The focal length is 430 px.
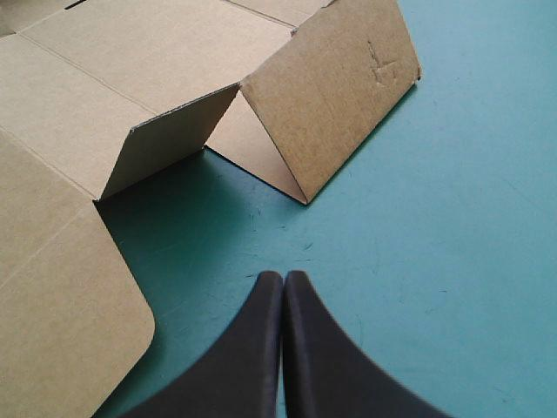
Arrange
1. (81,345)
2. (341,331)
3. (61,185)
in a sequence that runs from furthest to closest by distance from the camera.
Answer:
(61,185)
(81,345)
(341,331)

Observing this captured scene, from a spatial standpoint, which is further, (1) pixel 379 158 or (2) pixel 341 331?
(1) pixel 379 158

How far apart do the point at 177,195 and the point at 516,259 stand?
0.769ft

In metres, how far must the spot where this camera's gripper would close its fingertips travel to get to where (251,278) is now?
0.154

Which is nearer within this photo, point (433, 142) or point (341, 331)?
point (341, 331)

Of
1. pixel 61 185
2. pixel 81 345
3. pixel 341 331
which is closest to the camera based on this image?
pixel 341 331

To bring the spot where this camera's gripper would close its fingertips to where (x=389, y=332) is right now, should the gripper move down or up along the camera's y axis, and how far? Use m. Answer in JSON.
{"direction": "down", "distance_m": 0.051}

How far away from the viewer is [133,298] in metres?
0.264

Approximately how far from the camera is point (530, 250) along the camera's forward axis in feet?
0.935

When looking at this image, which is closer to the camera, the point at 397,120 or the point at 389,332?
the point at 389,332

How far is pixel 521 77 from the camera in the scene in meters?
0.397

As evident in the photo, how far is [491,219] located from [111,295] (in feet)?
0.839

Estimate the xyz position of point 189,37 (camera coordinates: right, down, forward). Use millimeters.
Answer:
(-90, -155, 442)

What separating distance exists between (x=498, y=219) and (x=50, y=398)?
29.6cm

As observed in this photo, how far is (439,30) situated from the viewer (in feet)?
1.460

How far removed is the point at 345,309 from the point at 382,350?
0.030m

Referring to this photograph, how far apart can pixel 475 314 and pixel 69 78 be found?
15.13 inches

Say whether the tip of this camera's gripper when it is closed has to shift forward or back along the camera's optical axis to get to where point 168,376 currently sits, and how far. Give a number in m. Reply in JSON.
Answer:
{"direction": "forward", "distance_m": 0.115}

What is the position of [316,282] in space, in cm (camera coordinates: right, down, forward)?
(2.5, 5.9, 27.1)

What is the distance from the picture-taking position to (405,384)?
234 mm

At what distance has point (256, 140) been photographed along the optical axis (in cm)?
34.8

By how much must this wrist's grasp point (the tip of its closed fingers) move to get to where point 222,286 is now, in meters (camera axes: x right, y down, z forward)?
(-0.036, 0.029, 0.148)

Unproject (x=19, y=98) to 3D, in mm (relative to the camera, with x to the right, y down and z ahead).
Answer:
(-227, -79, 383)

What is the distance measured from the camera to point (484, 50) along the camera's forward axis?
423 millimetres

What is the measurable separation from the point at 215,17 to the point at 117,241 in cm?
28.4

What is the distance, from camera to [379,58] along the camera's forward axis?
0.350 m

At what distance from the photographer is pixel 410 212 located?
0.304m
